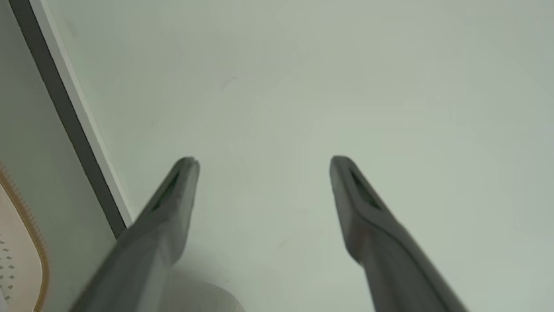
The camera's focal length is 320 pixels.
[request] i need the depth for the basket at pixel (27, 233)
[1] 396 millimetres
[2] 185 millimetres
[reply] 1
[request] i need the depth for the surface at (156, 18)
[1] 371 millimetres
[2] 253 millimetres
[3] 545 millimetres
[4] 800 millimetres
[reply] 3
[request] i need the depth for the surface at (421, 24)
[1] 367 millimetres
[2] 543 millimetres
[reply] 2
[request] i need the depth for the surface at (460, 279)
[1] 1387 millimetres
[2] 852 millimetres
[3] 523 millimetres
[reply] 2
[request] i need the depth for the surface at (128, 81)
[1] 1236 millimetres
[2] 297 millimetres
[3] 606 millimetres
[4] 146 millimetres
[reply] 3
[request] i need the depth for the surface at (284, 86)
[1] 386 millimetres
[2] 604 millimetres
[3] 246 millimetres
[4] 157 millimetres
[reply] 2
